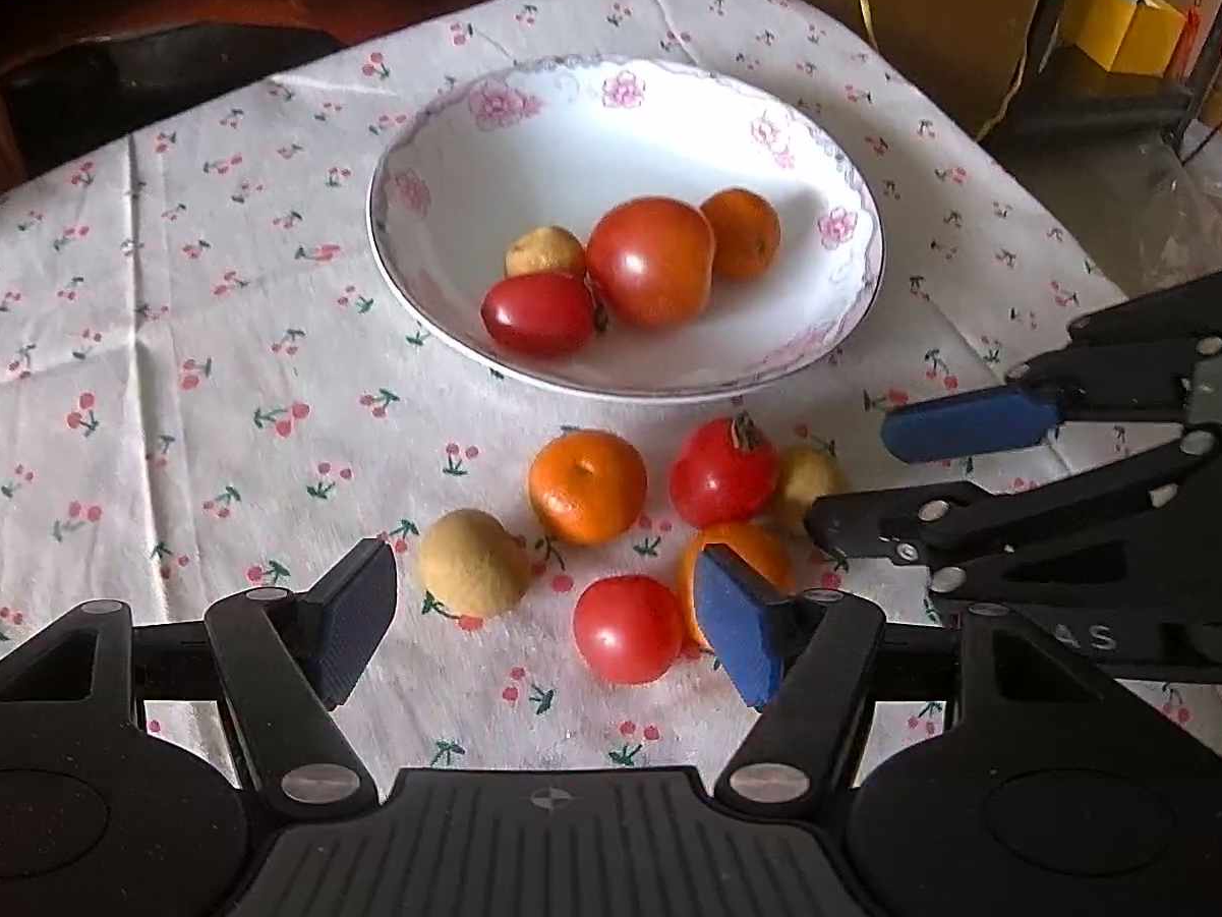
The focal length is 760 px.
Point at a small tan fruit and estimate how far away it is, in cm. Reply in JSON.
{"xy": [542, 250], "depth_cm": 24.3}
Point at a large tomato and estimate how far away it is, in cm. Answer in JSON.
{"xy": [650, 262], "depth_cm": 22.9}
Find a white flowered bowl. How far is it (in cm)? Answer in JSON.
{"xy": [791, 121], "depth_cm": 28.7}
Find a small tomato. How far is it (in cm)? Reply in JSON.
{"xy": [537, 314], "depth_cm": 22.6}
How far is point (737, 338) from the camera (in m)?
0.25
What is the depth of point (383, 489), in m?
0.22
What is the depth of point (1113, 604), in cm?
9.2
